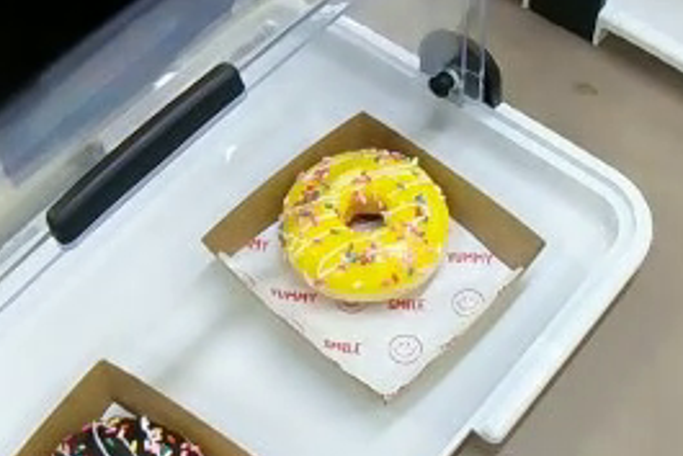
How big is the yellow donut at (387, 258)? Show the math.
Real span: about 9.0 cm
Edges: (282, 225), (447, 225)
Span in pixels = 447 - 282 = 165 px
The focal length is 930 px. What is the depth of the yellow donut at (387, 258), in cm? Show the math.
Distance from the camera = focal length * real span / span in pixels = 930 * 9.0 / 165 = 50.7 cm
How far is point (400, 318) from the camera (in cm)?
50.6
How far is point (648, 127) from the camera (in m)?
0.588
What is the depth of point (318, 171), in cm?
52.3
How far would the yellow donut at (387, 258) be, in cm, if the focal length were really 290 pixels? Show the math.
Distance from the camera = focal length * real span / span in pixels = 290 * 9.0 / 165 = 15.8 cm
